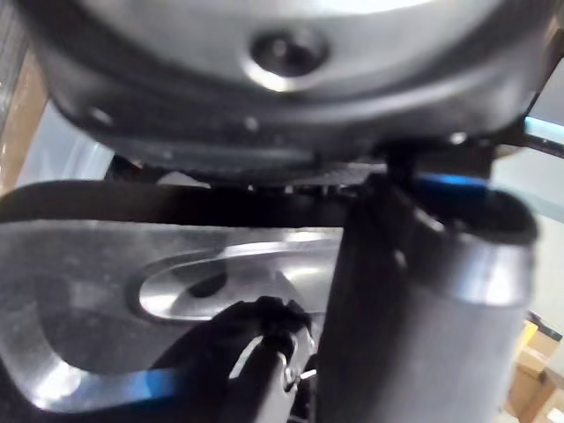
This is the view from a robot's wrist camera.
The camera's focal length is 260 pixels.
The depth of the spot at (x=252, y=293) is 10.4 centimetres.
The camera is separated from the spot at (x=284, y=360) by 9.5 centimetres.
The range from the camera to the spot at (x=341, y=177) is 6.9 centimetres.
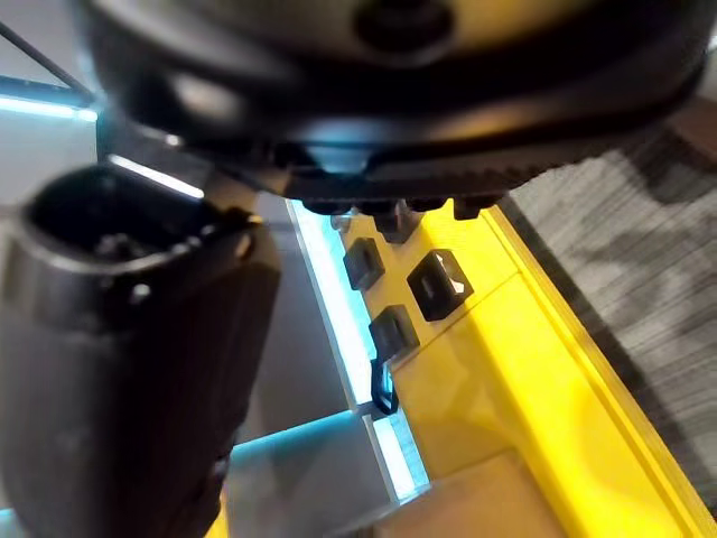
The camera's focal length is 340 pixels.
The depth of the spot at (x=511, y=327) is 57.7 centimetres.
The camera is separated from the spot at (x=532, y=275) by 54.4 centimetres.
The range from the camera to the spot at (x=564, y=207) is 71.9 centimetres.
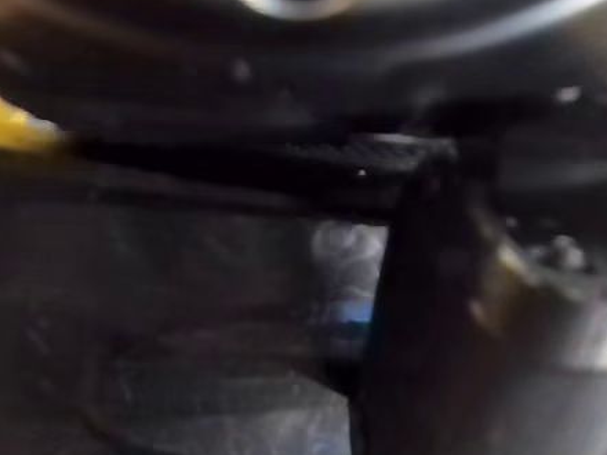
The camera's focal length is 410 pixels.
The depth of the spot at (x=137, y=10) is 4.9 centimetres.
The camera is separated from the spot at (x=197, y=141) by 6.3 centimetres.
The range from the camera to the spot at (x=420, y=153) is 6.5 centimetres.
